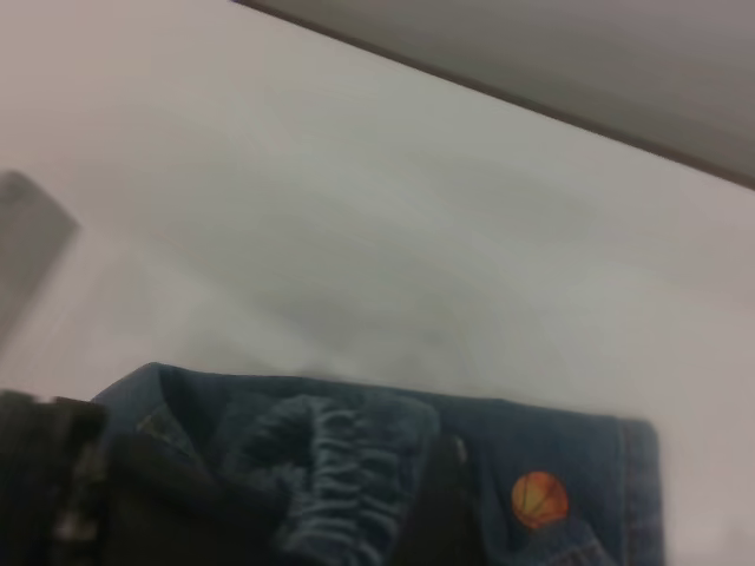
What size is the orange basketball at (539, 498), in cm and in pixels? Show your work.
True size ≈ 2.6 cm
Edges: (514, 509), (563, 488)
Apparent size = √((563 - 514)² + (509 - 488)²) = 53 px
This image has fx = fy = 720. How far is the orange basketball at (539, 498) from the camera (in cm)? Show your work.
Distance = focal length · true size / apparent size = 720 · 2.6 / 53 = 35.3 cm
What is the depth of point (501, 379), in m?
0.40
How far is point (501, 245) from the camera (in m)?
0.44
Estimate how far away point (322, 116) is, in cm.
51.0
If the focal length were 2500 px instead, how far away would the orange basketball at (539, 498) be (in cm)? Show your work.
Distance = focal length · true size / apparent size = 2500 · 2.6 / 53 = 122.6 cm
